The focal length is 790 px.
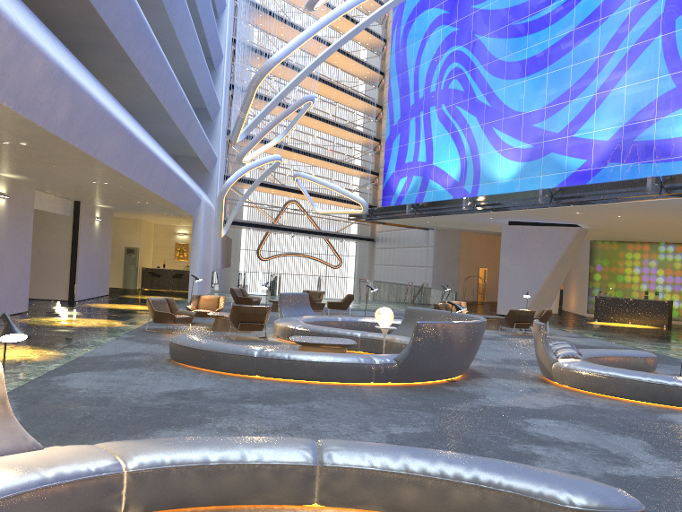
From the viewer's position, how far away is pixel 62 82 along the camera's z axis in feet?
35.7

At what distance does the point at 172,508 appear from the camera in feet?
17.5

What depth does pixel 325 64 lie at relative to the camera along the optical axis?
54.2m

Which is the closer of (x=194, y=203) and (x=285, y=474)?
(x=285, y=474)

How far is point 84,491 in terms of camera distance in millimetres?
4876

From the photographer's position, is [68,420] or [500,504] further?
[68,420]

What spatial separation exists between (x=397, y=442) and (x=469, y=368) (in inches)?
273

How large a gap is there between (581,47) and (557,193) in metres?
5.69

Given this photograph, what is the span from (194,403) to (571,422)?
181 inches

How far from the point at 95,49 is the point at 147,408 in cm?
1311

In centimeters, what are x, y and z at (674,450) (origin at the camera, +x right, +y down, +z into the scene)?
(353, 206, 857)

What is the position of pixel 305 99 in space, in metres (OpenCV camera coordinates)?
(-1.39, -6.01, 30.60)

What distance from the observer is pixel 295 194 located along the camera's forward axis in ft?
171

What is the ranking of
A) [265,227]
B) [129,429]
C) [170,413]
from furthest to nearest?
[265,227] → [170,413] → [129,429]

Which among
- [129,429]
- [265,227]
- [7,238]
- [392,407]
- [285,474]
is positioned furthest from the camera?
[265,227]

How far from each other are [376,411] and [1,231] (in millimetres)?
12837

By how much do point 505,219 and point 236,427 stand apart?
27.9 meters

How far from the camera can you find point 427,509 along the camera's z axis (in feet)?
18.0

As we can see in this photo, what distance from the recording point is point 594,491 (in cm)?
510

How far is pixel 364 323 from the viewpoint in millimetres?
20543

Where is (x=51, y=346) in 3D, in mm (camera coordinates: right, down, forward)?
(-5222, 1633, 14125)

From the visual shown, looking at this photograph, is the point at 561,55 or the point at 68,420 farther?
the point at 561,55

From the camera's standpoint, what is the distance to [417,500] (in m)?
5.51
